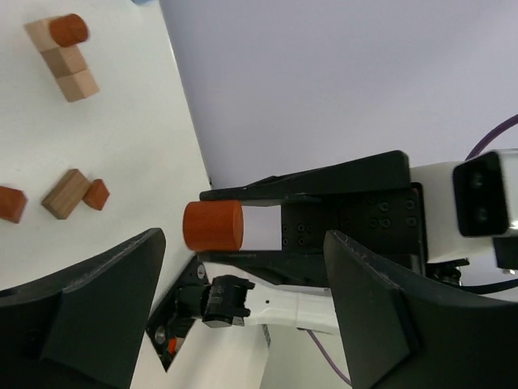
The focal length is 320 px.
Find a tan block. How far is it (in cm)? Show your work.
Location: (79, 85)
Edge pixels: (62, 91), (94, 81)
Size in pixels = √((94 − 62)² + (91 − 81)²) = 34 px
Physical size ≈ 3.9 cm
Distance from the camera = focal length × physical size ÷ size in pixels = 320 × 3.9 ÷ 34 = 36.7 cm
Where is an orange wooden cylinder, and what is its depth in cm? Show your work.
Location: (213, 223)
Edge pixels: (183, 226), (243, 225)
Size in pixels = √((243 − 183)² + (226 − 225)²) = 60 px
Physical size ≈ 3.2 cm
Distance from the camera = focal length × physical size ÷ size in pixels = 320 × 3.2 ÷ 60 = 17.1 cm
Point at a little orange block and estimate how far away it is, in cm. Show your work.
Location: (13, 200)
Edge pixels: (13, 189), (13, 222)
Size in pixels = 222 − 189 = 33 px
Physical size ≈ 3.4 cm
Distance from the camera = focal length × physical size ÷ size in pixels = 320 × 3.4 ÷ 33 = 33.0 cm
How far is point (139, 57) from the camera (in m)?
0.527
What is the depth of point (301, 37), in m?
0.599
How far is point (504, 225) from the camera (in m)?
0.150
